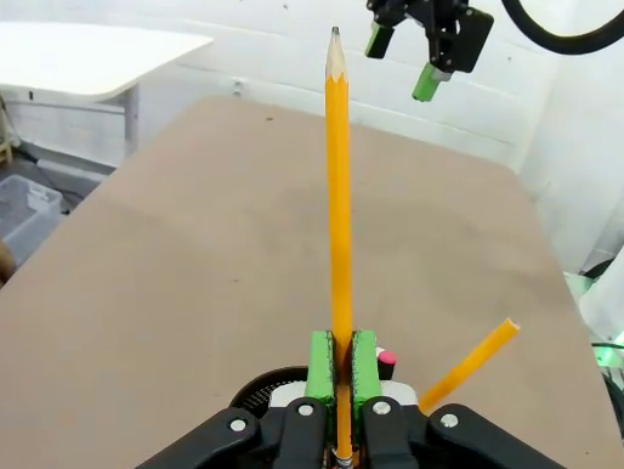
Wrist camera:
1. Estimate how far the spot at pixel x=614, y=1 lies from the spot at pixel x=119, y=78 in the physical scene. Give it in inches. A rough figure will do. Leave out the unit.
65
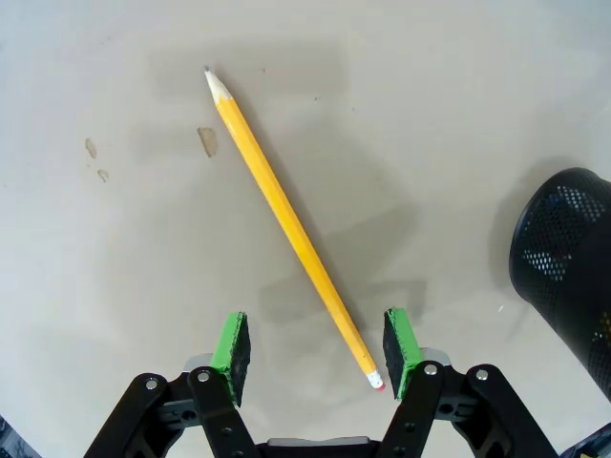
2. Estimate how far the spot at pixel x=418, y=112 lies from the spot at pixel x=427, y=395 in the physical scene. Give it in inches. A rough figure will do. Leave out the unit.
4
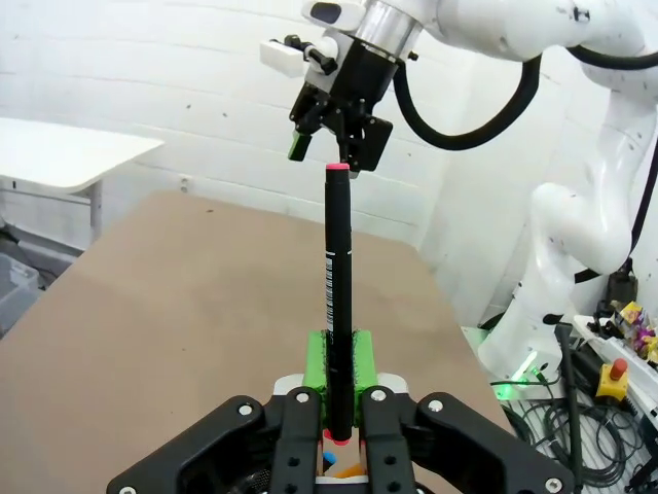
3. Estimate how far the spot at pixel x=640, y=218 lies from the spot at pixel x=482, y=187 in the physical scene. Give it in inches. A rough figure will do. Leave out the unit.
48
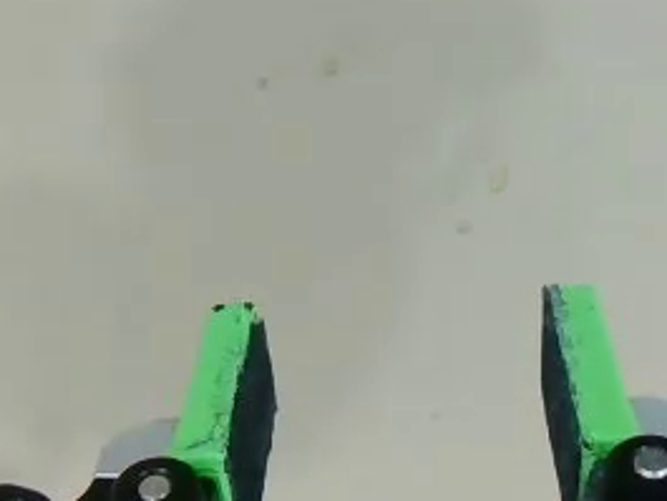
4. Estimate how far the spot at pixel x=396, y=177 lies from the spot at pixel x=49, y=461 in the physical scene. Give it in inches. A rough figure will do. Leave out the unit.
8
